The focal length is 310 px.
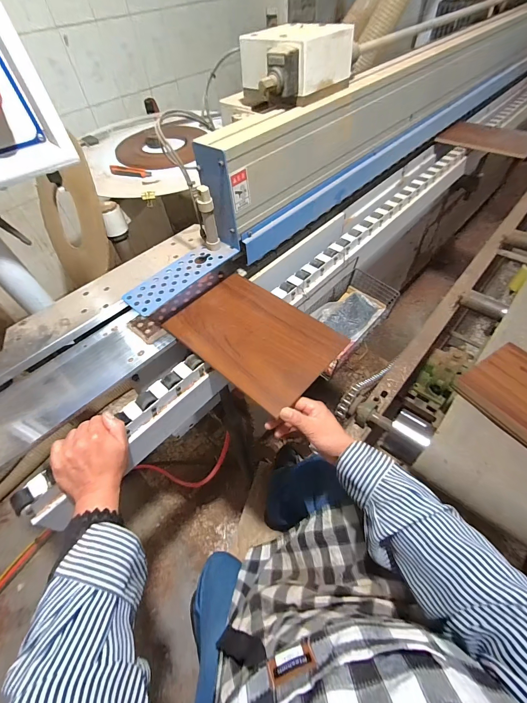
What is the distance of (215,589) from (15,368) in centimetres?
60.8

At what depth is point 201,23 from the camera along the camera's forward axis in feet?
5.946

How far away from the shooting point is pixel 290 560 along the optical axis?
60.4cm

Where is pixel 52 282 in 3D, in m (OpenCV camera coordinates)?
(-1.400, -0.459, 2.046)

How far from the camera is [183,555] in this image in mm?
1139

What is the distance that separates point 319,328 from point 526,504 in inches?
19.81

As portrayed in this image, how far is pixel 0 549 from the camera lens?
119.4 centimetres

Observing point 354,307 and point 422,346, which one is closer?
point 354,307

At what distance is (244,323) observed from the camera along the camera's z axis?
0.561 metres

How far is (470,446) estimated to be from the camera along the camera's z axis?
62.8 cm

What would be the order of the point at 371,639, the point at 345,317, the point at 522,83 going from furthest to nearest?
the point at 522,83 > the point at 345,317 > the point at 371,639

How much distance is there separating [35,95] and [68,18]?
1.799m

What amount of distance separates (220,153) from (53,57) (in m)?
1.898

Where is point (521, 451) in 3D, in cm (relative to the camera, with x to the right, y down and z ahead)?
(52.0, 20.0, 62.0)

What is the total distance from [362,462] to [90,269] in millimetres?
1104

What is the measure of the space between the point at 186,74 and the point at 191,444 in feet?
7.437

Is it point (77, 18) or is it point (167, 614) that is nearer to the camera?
point (167, 614)

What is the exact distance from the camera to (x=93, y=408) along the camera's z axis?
51.4cm

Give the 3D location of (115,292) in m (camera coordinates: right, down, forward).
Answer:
(-0.299, -0.118, 0.622)

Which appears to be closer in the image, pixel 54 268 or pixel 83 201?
pixel 83 201

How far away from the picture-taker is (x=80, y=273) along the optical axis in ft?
3.865

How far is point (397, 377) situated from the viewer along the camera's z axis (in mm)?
838

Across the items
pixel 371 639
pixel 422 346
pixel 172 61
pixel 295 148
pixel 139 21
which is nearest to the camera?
pixel 371 639
